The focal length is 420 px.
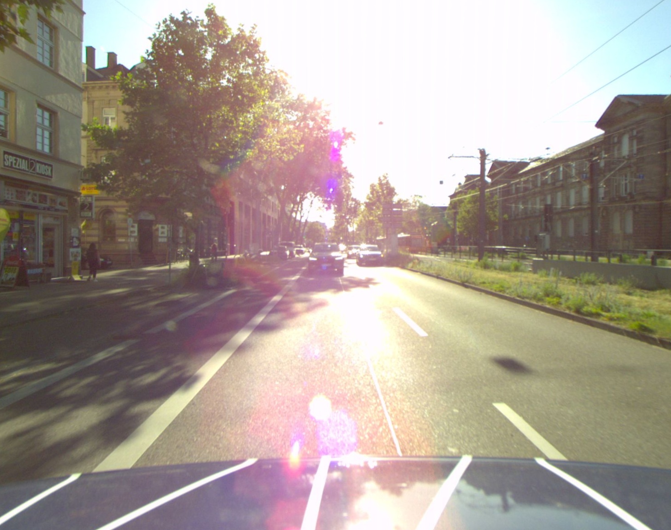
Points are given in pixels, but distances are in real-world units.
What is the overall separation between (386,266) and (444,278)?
33.6ft

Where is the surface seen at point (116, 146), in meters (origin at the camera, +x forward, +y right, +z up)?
(13.96, -7.54, 4.07)

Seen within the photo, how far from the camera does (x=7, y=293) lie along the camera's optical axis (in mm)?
13020

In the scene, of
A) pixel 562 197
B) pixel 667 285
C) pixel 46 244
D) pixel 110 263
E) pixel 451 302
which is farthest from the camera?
pixel 562 197

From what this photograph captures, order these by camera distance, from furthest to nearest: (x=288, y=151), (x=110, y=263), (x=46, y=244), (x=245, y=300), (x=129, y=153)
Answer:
1. (x=110, y=263)
2. (x=46, y=244)
3. (x=288, y=151)
4. (x=129, y=153)
5. (x=245, y=300)

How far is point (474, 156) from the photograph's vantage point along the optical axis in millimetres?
26806

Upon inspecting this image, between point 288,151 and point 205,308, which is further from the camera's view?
point 288,151

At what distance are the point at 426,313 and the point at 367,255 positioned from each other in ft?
66.2

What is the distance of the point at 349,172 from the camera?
5734 centimetres

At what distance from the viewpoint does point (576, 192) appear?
62.5 metres

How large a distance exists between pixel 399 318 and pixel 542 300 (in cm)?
365

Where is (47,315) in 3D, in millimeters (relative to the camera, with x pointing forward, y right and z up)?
(9772, -6831, -1184)

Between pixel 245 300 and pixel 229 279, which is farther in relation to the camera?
pixel 229 279

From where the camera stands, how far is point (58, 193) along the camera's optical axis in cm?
1621

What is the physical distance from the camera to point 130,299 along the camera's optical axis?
12939 mm

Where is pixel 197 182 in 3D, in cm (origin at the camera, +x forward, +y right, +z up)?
(1558, -528, 315)

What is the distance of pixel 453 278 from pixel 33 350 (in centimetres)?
1347

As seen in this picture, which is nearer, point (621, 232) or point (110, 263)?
point (110, 263)

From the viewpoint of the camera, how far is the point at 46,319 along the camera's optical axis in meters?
9.37

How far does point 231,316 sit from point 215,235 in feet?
122

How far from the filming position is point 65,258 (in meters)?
17.1

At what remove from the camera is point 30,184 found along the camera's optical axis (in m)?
14.8

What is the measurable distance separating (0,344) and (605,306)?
1147cm
